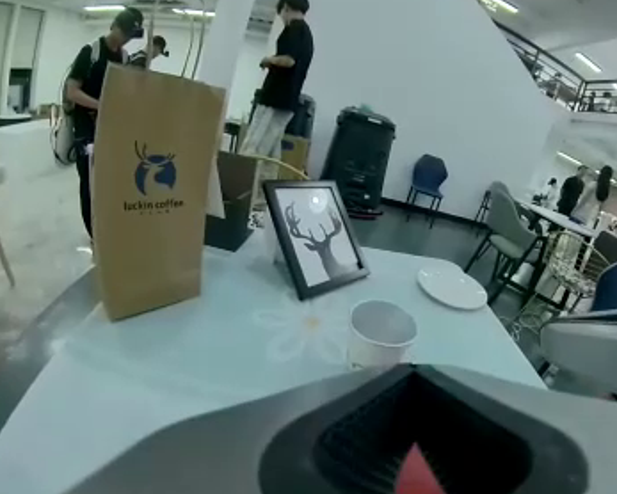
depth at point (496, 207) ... 1.445 metres.
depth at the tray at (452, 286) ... 0.478 metres.
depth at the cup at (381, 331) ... 0.289 metres.
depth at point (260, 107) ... 1.877 metres.
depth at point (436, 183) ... 2.940 metres.
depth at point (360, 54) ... 2.536 metres.
